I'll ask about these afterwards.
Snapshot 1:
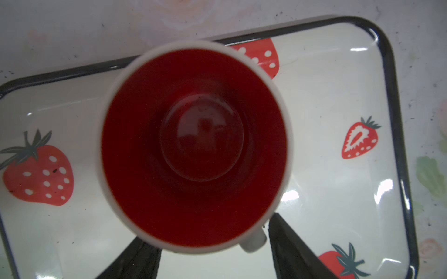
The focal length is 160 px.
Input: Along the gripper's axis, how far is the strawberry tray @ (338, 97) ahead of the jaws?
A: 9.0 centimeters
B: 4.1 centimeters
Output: A
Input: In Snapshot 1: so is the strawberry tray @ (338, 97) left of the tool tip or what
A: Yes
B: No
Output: B
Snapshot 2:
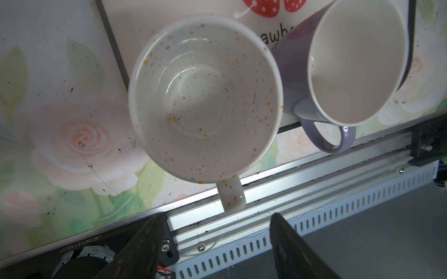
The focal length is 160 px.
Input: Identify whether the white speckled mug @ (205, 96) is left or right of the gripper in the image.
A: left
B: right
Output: A
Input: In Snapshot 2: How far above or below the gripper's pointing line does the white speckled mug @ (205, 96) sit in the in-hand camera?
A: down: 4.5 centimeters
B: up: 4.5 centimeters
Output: B
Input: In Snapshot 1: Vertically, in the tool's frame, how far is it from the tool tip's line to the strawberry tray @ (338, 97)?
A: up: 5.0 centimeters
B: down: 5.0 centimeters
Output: A
